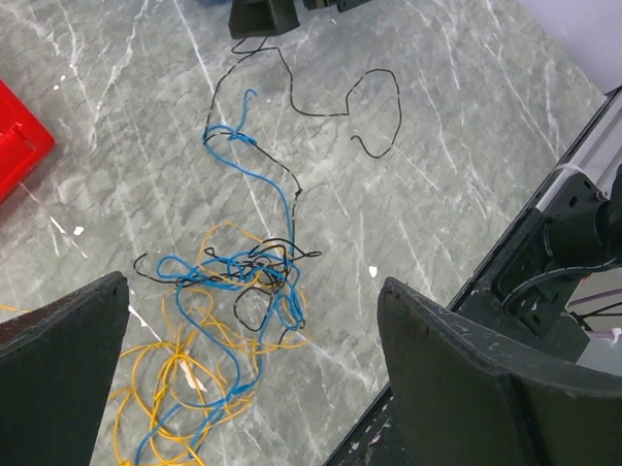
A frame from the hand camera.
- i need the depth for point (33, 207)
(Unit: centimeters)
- 30.9 cm
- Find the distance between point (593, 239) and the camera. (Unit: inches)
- 16.6 in
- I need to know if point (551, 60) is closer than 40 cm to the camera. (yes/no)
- no
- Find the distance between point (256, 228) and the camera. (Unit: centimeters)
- 37.0 cm
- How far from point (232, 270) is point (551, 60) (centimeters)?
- 49.5 cm
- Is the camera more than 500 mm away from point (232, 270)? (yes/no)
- no
